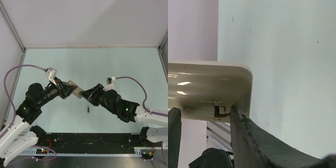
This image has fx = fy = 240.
| estimated depth of the point at <313, 64> (millimetres) | 388 |
| Euclidean the small latch at <221, 110>–the point at <170, 155> (millimetres) | 54 |
| measured depth of the small latch at <221, 110> (millimetres) | 146 |
